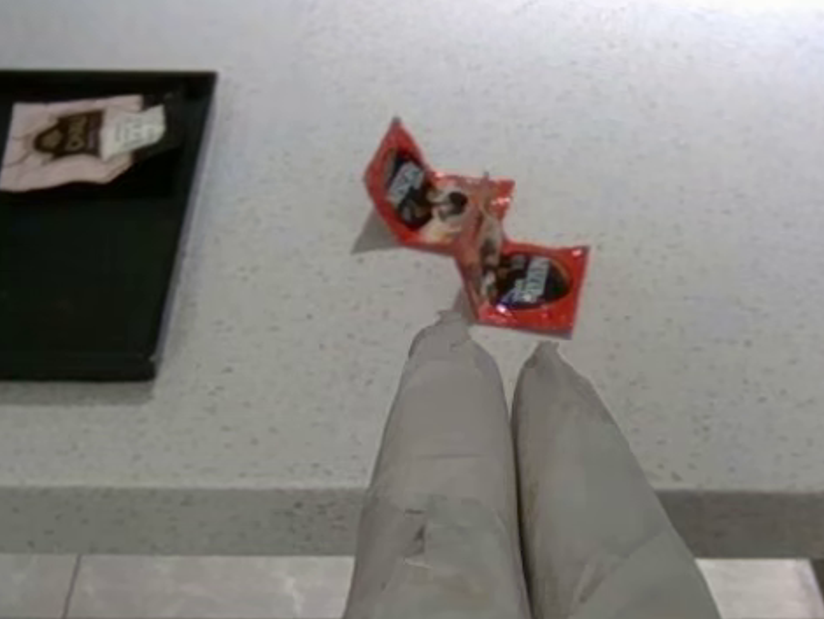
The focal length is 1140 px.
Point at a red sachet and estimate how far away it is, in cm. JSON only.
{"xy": [425, 200], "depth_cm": 51.6}
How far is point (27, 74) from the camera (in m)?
0.59
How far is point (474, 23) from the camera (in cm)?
65.9
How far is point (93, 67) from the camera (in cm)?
60.9
